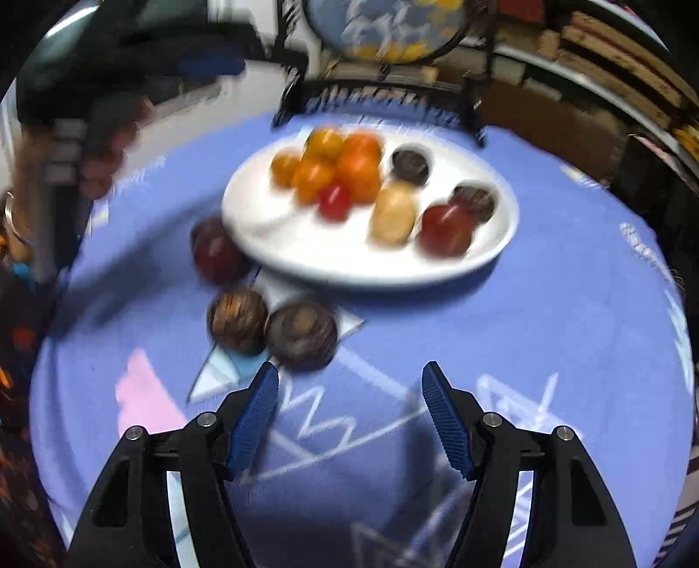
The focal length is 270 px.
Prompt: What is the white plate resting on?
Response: The table with the blue cloth

Prompt: Which is at a greater distance from the camera, the blue patterned cloth at (546,315) or pixel (219,89)?
Response: Pixel (219,89)

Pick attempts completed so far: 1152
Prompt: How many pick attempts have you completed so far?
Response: 1152 pick attempts

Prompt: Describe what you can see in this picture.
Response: Your black gripper fingers point toward a round table with a blue patterned cloth, where a white plate holds orange, red, tan and dark fruit-like items, and a few more dark round items lie beside it.

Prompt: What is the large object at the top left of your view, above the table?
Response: It is a blurry black mechanical device that looks like another gripper, with a hand by it.

